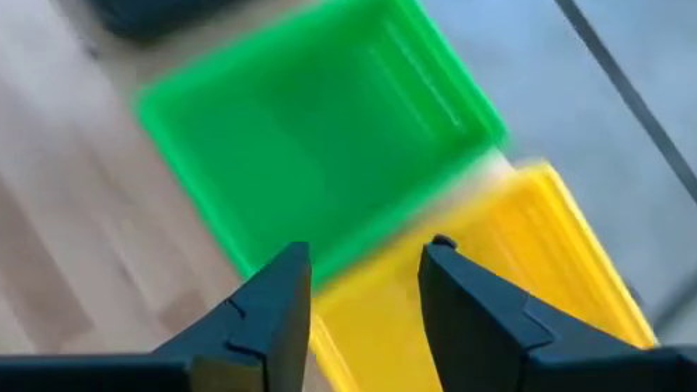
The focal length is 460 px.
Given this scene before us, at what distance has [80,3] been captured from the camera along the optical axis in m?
0.400

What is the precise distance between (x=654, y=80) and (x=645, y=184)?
1.357ft

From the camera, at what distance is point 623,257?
153.6 centimetres

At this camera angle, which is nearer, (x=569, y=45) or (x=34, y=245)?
(x=34, y=245)

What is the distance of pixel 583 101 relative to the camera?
5.286 ft

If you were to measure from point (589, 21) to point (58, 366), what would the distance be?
1.997 metres

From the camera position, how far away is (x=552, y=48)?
1.618 metres

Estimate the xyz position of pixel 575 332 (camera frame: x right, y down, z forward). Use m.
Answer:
(0.032, 0.019, 0.067)

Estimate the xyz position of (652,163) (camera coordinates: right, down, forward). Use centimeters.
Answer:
(106.3, -11.5, 164.4)

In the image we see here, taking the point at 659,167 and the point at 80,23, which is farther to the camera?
the point at 659,167

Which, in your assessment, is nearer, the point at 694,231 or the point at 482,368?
the point at 482,368

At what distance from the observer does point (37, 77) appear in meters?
0.380

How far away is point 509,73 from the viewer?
5.063ft

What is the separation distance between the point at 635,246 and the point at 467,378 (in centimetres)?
174.7

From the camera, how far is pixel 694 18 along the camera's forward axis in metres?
1.840

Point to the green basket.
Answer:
[316,151]

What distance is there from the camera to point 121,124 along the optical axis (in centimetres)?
39.4

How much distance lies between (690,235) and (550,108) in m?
0.663
